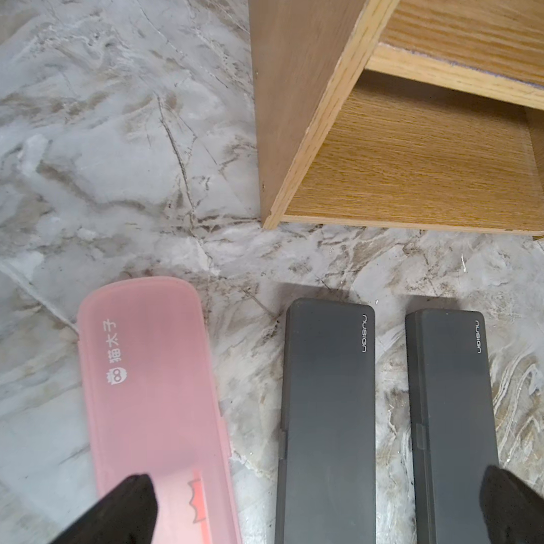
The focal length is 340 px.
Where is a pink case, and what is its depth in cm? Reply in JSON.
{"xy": [158, 430], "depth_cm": 21.2}
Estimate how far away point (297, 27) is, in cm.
17.9
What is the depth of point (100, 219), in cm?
23.9
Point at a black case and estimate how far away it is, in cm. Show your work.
Position in the image: (450, 392)
Opposite edges: (412, 448), (495, 443)
Apparent size = √((495 − 412)² + (448 − 443)²) = 83 px
True size ≈ 7.1 cm
Depth = focal length × true size / apparent size = 340 × 7.1 / 83 = 29.1 cm
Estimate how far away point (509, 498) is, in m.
0.081
